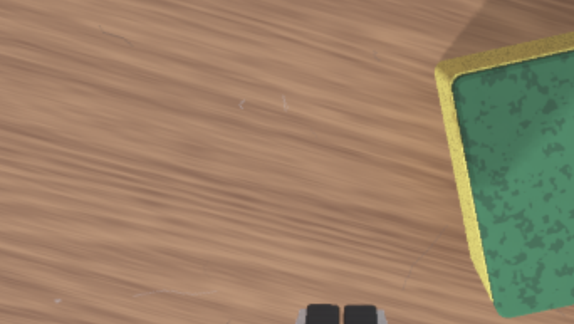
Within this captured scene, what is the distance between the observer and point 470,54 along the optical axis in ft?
0.683

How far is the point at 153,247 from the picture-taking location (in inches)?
9.22

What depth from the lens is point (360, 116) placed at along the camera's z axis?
0.716 ft

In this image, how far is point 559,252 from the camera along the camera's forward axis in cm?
18.4

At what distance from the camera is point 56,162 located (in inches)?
9.01

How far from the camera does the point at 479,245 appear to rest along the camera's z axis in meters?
0.197

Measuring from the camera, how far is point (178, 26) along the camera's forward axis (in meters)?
0.215

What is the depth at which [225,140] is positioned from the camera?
22.3cm

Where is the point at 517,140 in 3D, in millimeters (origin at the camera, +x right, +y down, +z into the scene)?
(61, -6, 177)

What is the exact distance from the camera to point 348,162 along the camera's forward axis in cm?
22.2

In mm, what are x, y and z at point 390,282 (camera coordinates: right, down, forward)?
(35, 40, 232)
